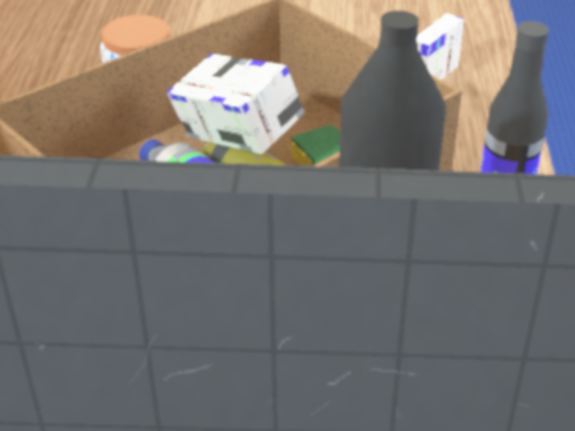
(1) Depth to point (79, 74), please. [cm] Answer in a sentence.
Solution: From the lens, point (79, 74) is about 104.1cm away.
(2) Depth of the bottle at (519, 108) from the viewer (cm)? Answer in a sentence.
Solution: The range from the camera to the bottle at (519, 108) is 92.3cm.
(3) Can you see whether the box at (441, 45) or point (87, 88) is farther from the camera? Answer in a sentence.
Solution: Of the box at (441, 45) and point (87, 88), the more remote from the camera is the box at (441, 45).
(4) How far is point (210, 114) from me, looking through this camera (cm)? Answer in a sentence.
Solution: Point (210, 114) appears at a camera distance of 101.6cm.
